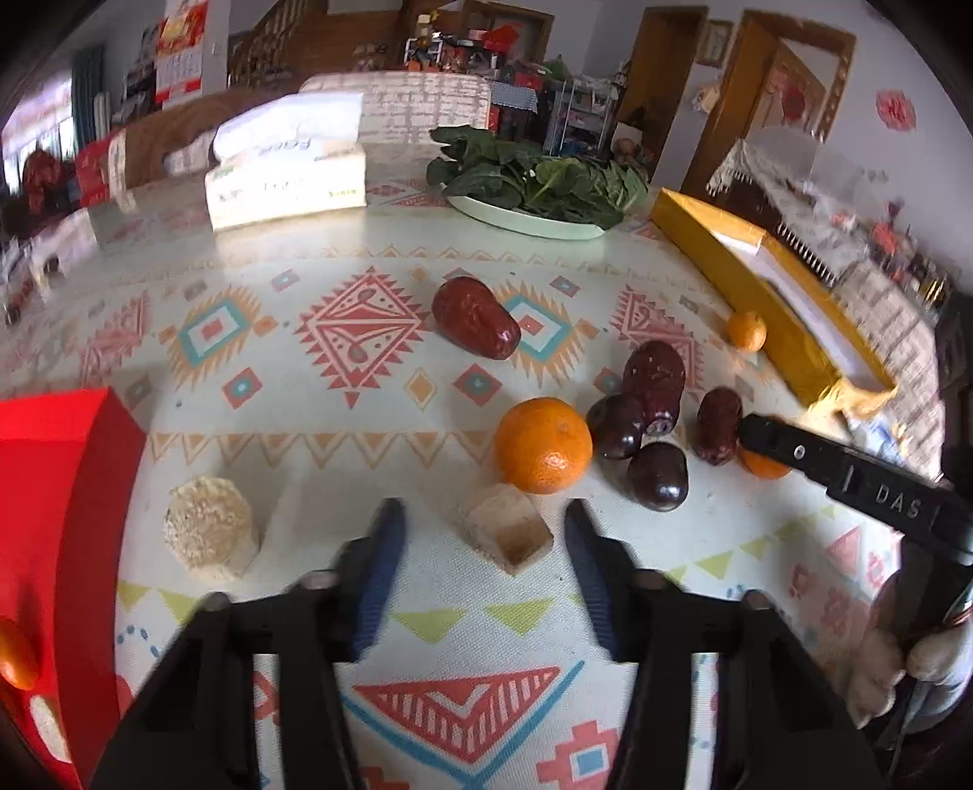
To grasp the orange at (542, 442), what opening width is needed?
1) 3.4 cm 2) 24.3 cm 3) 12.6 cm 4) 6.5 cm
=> 1)
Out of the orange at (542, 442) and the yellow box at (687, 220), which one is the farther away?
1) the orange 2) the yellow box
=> 2)
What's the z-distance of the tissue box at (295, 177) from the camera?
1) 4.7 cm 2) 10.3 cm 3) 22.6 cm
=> 3)
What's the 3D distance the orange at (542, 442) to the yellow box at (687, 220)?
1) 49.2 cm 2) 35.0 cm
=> 2)
